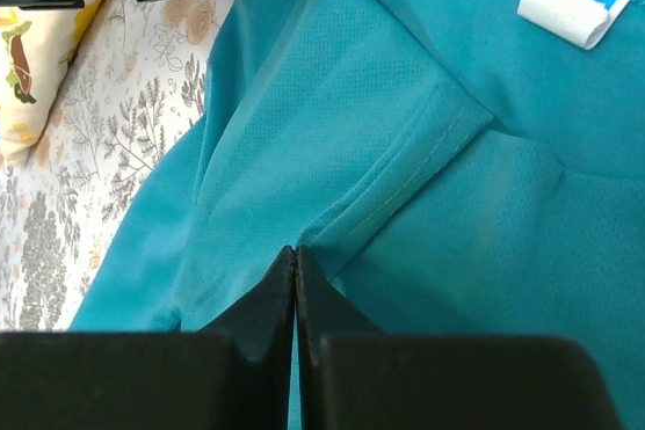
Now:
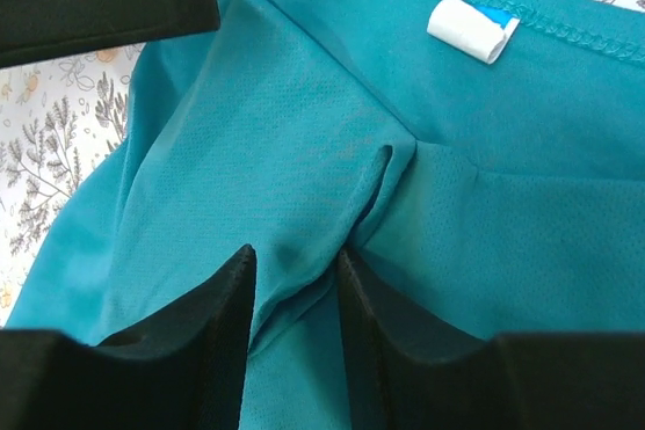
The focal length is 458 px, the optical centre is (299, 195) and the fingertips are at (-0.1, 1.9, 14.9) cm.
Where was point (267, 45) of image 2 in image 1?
[347, 24]
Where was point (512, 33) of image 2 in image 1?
[619, 13]
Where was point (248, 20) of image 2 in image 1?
out of view
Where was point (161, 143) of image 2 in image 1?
[238, 119]
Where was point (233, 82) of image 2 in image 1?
[311, 61]
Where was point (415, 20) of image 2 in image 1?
[506, 0]
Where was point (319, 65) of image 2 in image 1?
[399, 45]
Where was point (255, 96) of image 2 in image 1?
[332, 76]
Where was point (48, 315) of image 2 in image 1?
[126, 279]
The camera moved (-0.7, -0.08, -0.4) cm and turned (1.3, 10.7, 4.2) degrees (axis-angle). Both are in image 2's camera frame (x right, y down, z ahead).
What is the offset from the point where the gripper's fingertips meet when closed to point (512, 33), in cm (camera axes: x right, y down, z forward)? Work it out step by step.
Match in image 1: (619, 13)
Lens distortion: small
Without the rotation = (619, 13) rotated by (-1.3, -10.7, -4.2) degrees = (492, 25)
Disparity in x = 492 − 512 = -20 px
Pixels from centre = 492 − 299 = 193 px
Depth = (focal length × move right − pixels from centre × move ahead) ÷ disparity = (458 × (-0.7) − 193 × (-0.4)) ÷ (-20) = (-320.6 − (-77.2)) ÷ (-20) = -243.4 ÷ (-20) = 12.2 cm
Right of the camera = (x − centre x) × depth ÷ focal length = (512 − 299) × 12.2 ÷ 458 = 5.7 cm
Down from the camera = (y − centre y) × depth ÷ focal length = (33 − 195) × 12.2 ÷ 458 = -4.3 cm
Offset = (right, down, depth) − fingertips = (5.7, -4.3, 12.2) − (-0.1, 1.9, 14.9) = (5.8, -6.2, -2.7) cm
Between the fingers? no
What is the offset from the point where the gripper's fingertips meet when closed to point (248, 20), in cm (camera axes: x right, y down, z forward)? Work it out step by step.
Match in image 1: out of view, so can't triangulate
Depth by eye ≈ 17.6 cm
Right of the camera = (x − centre x) × depth ÷ focal length = (248 − 299) × 17.6 ÷ 458 = -2.0 cm
Down from the camera = (y − centre y) × depth ÷ focal length = (20 − 195) × 17.6 ÷ 458 = -6.7 cm
Offset = (right, down, depth) − fingertips = (-2.0, -6.7, 17.6) − (-0.1, 1.9, 14.9) = (-1.9, -8.6, 2.7) cm
Between the fingers? no
